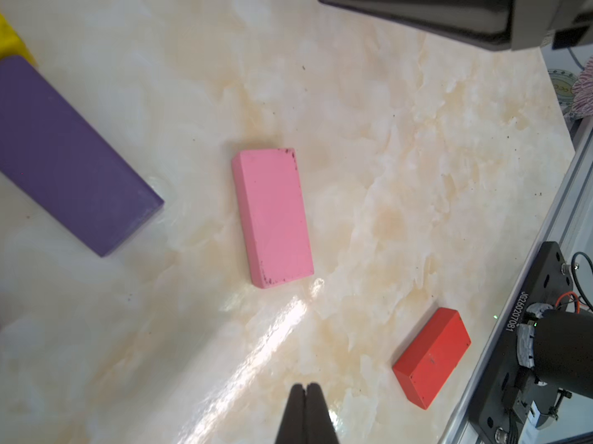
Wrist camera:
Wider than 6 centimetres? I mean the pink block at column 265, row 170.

No

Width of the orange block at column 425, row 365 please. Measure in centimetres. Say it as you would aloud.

Three centimetres

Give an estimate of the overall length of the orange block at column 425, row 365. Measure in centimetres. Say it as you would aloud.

Six centimetres

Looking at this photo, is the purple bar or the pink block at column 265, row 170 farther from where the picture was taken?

The pink block

